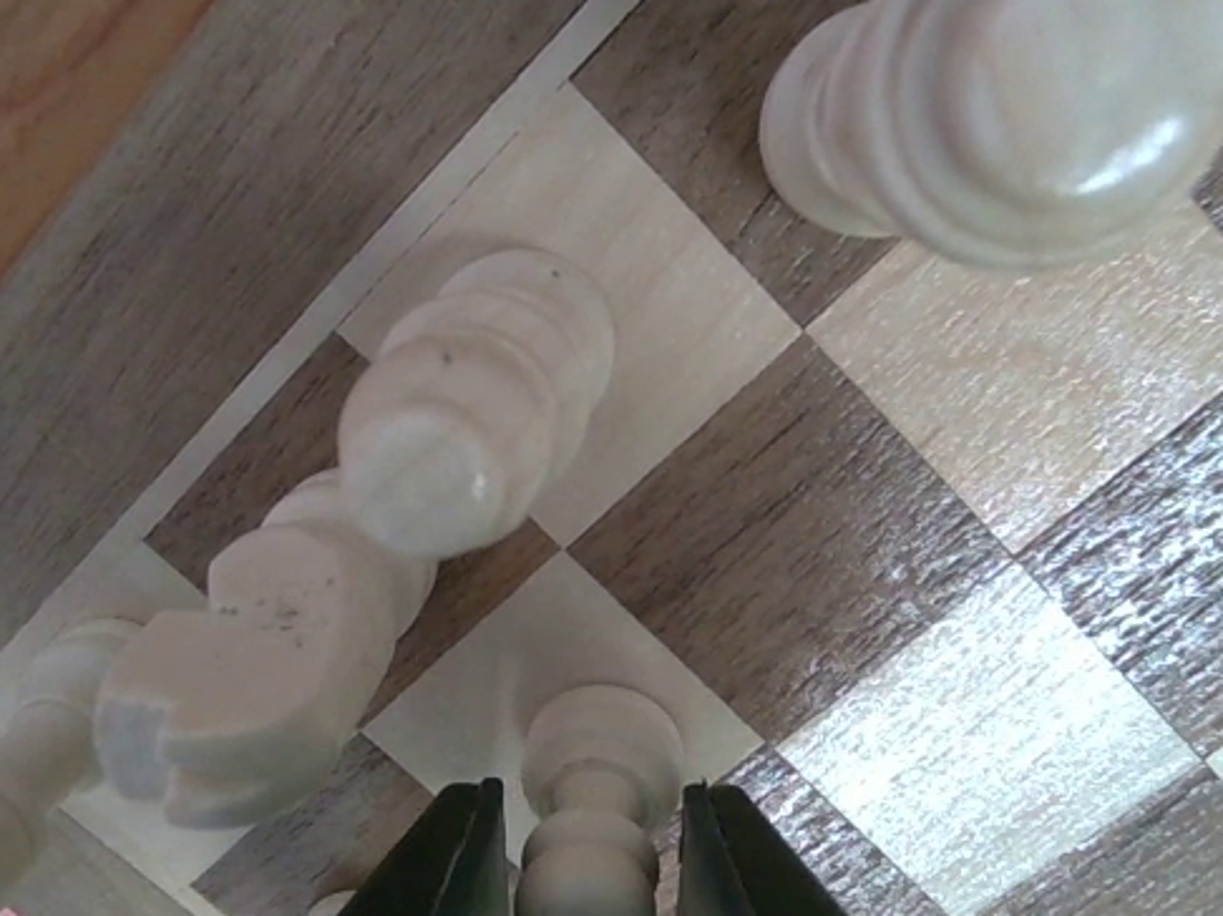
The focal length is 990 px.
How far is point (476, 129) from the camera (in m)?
0.085
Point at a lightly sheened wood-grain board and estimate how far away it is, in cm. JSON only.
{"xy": [393, 6], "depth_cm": 8.2}
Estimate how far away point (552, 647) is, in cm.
10.0
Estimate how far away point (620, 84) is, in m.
0.083
